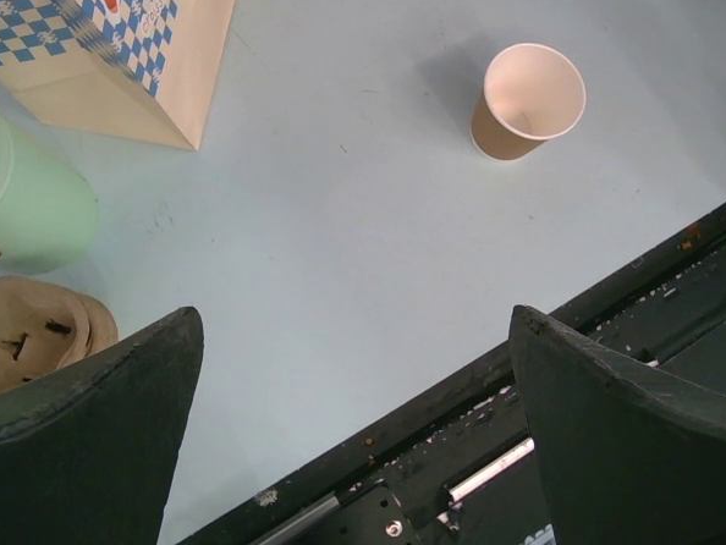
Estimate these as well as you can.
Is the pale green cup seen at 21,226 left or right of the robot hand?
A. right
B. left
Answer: B
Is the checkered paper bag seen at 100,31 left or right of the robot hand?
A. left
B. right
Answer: A
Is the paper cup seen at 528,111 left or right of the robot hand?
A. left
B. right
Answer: B
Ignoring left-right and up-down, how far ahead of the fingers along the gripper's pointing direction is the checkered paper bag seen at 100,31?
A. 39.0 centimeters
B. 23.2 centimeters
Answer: B
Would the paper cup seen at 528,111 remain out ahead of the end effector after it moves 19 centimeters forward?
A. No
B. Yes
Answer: B
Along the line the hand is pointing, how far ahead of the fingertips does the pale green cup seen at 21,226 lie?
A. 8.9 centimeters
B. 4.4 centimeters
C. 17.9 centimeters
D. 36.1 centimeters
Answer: C
